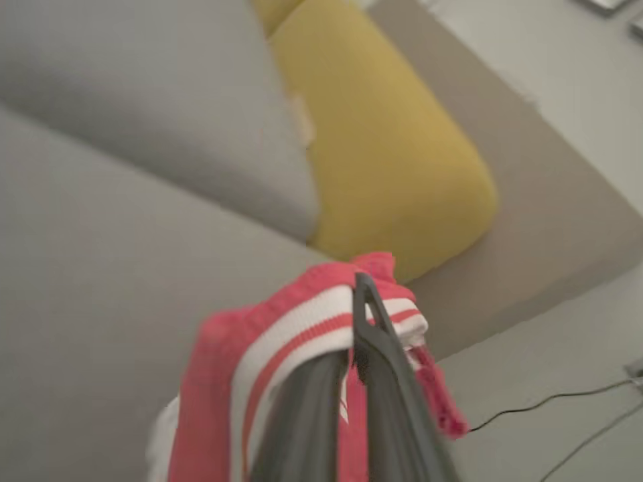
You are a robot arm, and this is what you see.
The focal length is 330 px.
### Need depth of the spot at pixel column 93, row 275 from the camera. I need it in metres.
Roughly 0.197 m

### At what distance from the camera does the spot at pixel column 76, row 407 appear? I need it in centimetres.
Roughly 15.7 cm

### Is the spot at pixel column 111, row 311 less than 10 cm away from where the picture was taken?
No

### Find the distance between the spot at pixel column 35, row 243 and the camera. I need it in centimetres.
Roughly 18.3 cm

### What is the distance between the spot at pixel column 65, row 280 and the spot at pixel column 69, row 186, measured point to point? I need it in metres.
Roughly 0.070 m

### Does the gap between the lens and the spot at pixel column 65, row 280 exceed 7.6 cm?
Yes

